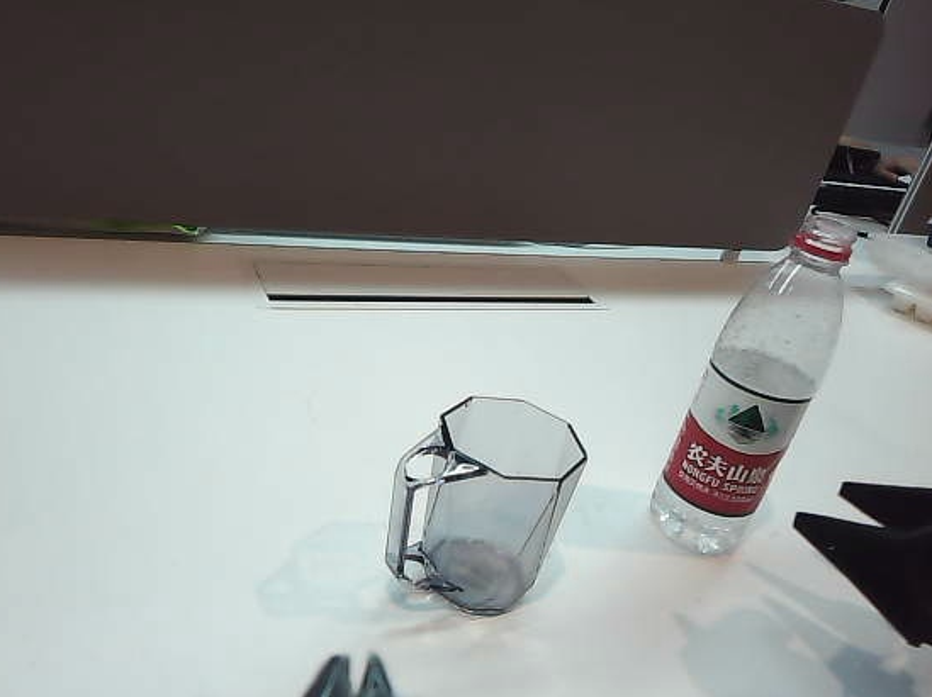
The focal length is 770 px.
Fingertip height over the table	9.6 inches
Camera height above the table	12.8 inches
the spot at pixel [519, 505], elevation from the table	3.2 inches
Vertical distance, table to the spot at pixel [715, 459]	2.9 inches
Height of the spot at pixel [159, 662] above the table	0.0 inches
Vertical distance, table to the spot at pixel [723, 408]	4.2 inches
